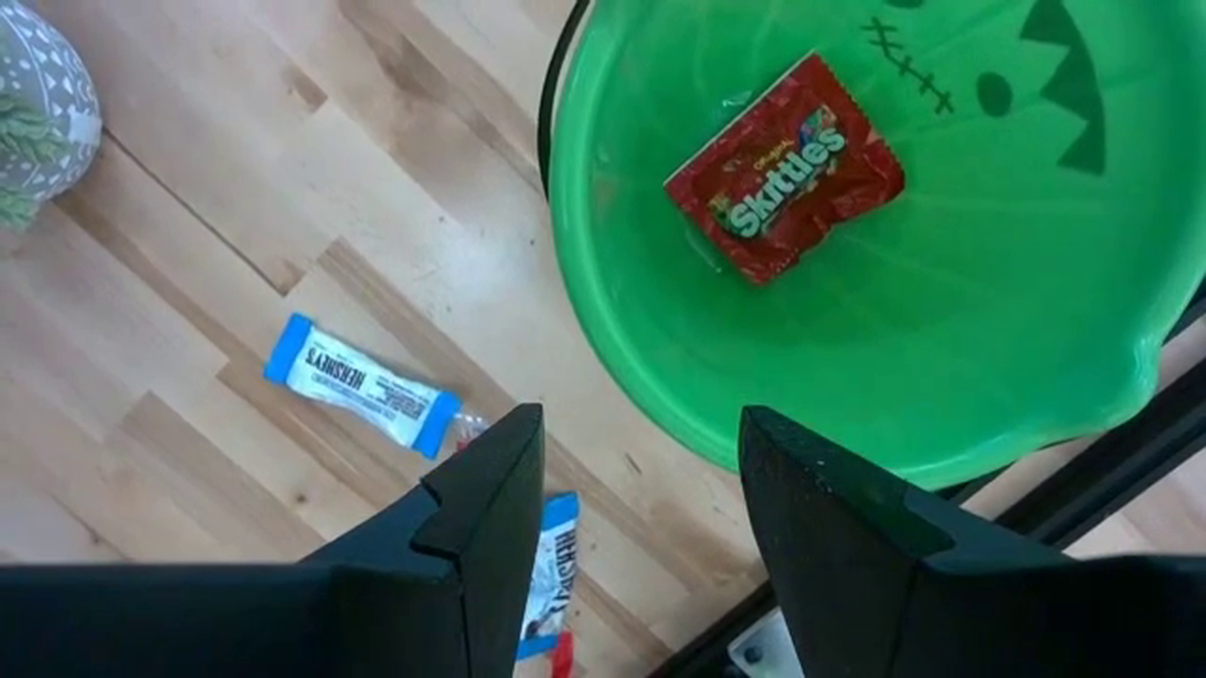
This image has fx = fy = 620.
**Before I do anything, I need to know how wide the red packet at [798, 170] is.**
For the red packet at [798, 170], the width is 8.0 cm.

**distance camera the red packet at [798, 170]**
The depth of the red packet at [798, 170] is 26.3 cm.

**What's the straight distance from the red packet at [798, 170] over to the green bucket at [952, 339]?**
The actual distance between the red packet at [798, 170] and the green bucket at [952, 339] is close to 9.7 cm.

